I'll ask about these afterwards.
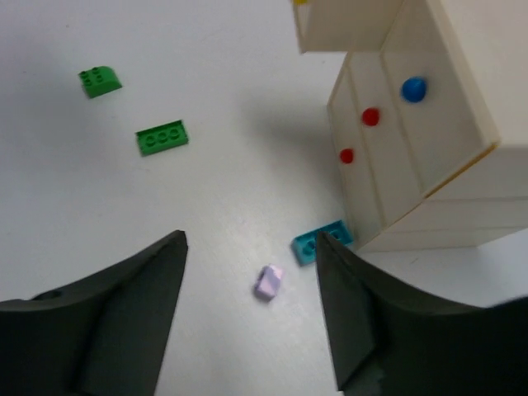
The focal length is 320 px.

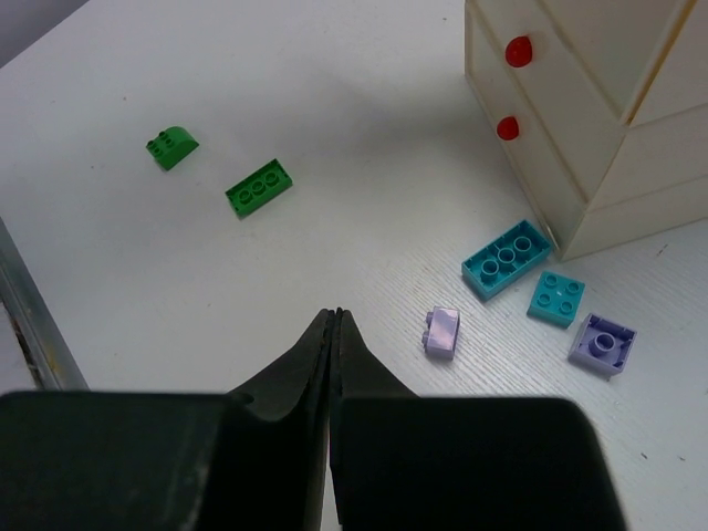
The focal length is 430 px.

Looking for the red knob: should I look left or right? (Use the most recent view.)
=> right
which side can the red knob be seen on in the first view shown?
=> right
